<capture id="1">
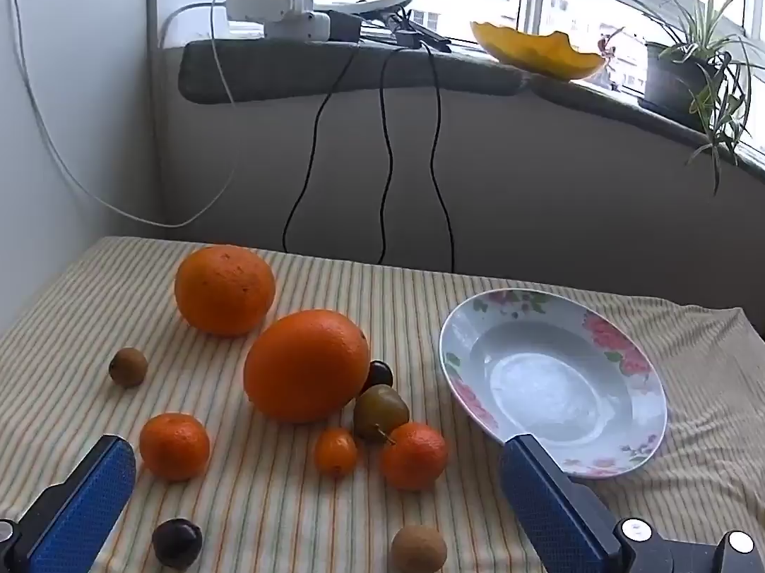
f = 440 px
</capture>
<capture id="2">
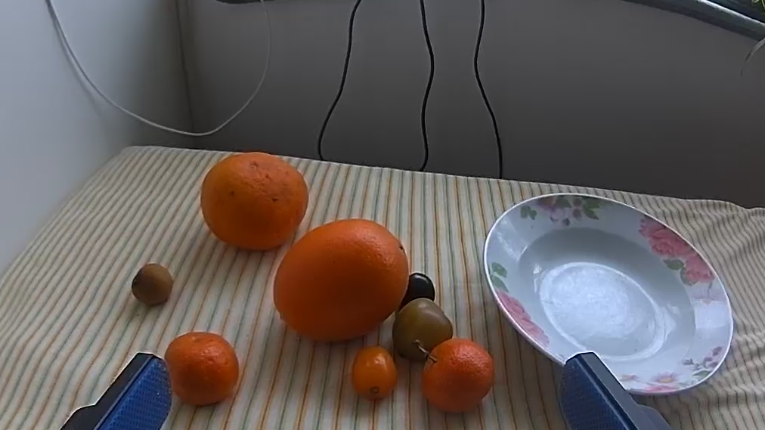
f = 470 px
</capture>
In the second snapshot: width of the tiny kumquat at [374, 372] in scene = 2.4 centimeters.
